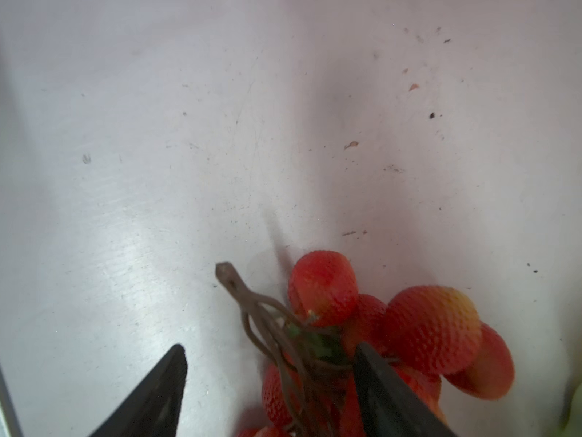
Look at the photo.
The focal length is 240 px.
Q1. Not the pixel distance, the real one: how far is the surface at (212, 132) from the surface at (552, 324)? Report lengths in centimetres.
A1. 28.2 centimetres.

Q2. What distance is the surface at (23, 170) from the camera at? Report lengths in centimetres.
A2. 12.2 centimetres.

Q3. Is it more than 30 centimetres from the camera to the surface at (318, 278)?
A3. No.

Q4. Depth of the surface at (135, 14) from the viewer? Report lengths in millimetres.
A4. 141 millimetres.

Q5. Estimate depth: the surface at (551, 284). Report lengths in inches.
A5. 8.2 inches.

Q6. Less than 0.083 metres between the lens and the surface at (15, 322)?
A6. No.

